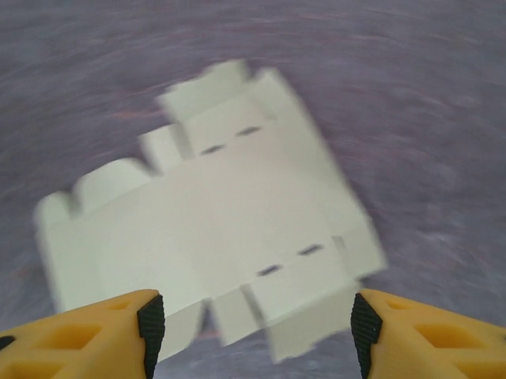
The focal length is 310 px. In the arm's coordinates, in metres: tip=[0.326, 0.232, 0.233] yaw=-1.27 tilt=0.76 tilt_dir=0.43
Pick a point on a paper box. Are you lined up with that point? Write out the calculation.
Paper box: pixel (230, 229)
Where the gripper would land, going straight down: (285, 288)
Offset right in the image ≈ -0.055 m
Offset up in the image ≈ 0.059 m
Image right, in the arm's axes = (cos(yaw), sin(yaw)) = (cos(-1.27), sin(-1.27)) = (0.296, -0.955)
Image up, in the arm's axes = (-sin(yaw), cos(yaw)) = (0.955, 0.296)
Move = offset right * image right + offset up * image up = -0.055 * (0.296, -0.955) + 0.059 * (0.955, 0.296) = (0.040, 0.070) m
Goal = tip + move = (0.326, 0.232) + (0.040, 0.070) = (0.366, 0.302) m
Distance to move = sqrt(0.040^2 + 0.070^2) = 0.081 m
Lined up (within 0.02 m)? 0.081 >= 0.02, so no
